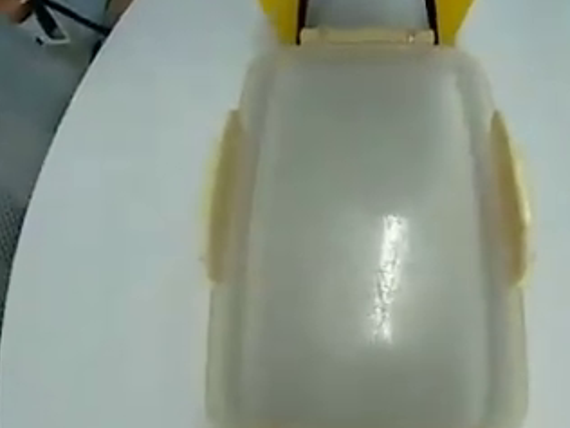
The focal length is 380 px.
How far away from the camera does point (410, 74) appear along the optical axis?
161 millimetres

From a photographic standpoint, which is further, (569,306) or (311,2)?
(311,2)

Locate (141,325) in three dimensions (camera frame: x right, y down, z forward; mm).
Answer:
(-60, 42, 142)

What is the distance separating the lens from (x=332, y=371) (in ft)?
0.380

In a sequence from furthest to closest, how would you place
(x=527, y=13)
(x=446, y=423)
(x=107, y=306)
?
(x=527, y=13)
(x=107, y=306)
(x=446, y=423)

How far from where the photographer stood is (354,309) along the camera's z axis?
0.400 ft

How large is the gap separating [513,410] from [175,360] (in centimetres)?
12.5

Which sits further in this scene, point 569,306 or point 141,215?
point 141,215

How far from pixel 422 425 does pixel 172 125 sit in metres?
0.166

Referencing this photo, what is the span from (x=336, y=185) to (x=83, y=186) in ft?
0.423

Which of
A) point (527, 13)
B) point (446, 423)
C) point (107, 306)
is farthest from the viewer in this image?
point (527, 13)

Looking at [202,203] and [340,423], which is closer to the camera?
[340,423]

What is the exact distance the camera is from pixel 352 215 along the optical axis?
5.32 inches

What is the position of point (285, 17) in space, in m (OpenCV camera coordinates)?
(-0.004, -0.093, 0.163)

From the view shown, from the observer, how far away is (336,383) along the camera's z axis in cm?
11.3

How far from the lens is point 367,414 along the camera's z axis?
102 mm

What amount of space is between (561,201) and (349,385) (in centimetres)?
11.5

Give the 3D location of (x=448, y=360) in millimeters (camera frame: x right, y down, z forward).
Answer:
(50, 45, 103)

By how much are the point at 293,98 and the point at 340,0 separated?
0.278 ft

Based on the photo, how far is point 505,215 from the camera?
12.1 centimetres

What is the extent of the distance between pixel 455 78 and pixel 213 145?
0.374 feet

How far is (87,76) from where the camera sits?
0.217 metres

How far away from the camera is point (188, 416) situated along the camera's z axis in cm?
12.4
